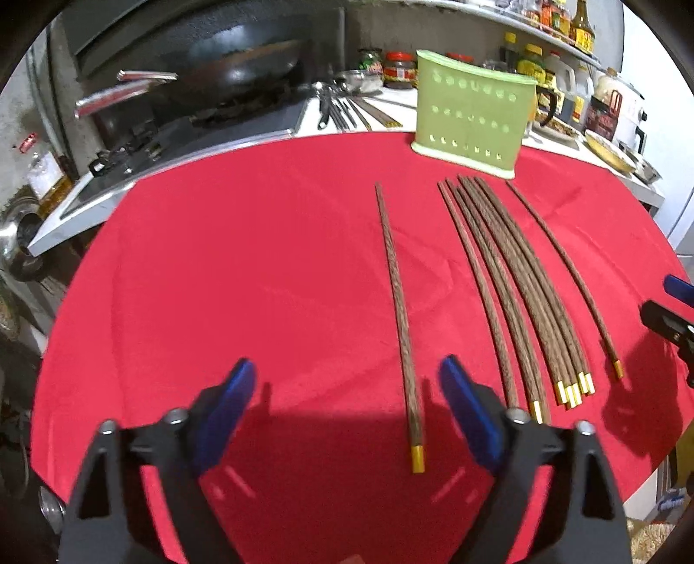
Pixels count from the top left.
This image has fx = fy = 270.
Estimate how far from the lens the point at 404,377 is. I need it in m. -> 0.146
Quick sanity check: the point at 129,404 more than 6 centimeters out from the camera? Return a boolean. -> true
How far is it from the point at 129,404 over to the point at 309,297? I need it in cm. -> 16.3
